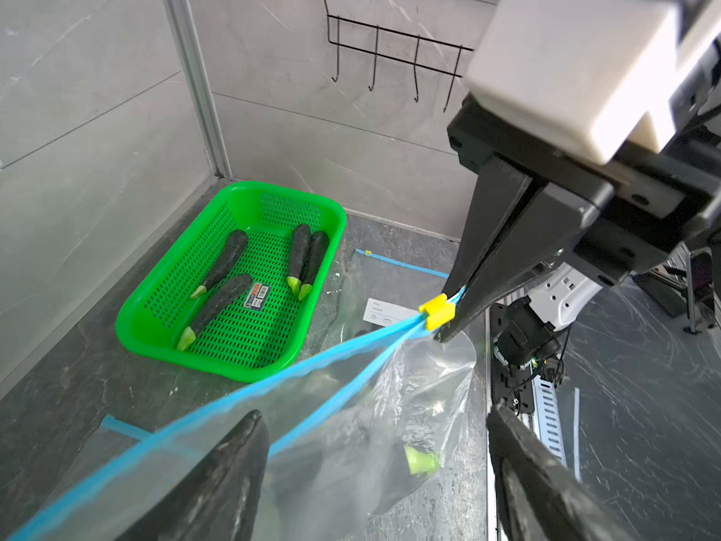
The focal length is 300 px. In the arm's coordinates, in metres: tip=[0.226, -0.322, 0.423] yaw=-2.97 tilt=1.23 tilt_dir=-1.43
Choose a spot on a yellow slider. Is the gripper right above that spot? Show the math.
Yellow slider: at (437, 310)
Spot straight below the gripper: (348, 532)
Offset right in the picture ≈ 0.026 m
Offset up in the picture ≈ 0.045 m
Picture right, in the arm's axes = (cos(yaw), sin(yaw)) = (cos(-2.97), sin(-2.97)) = (-0.985, -0.171)
Picture up, in the arm's axes = (-sin(yaw), cos(yaw)) = (0.171, -0.985)
Move = offset right × picture right + offset up × picture up = 0.026 × (-0.985, -0.171) + 0.045 × (0.171, -0.985) = (-0.018, -0.049) m
Goal = tip + move = (0.226, -0.322) + (-0.018, -0.049) = (0.208, -0.371) m
Length of the move = √((-0.018)² + (-0.049)²) = 0.052 m
Lined up (within 0.02 m)? 0.052 ≥ 0.02, so no
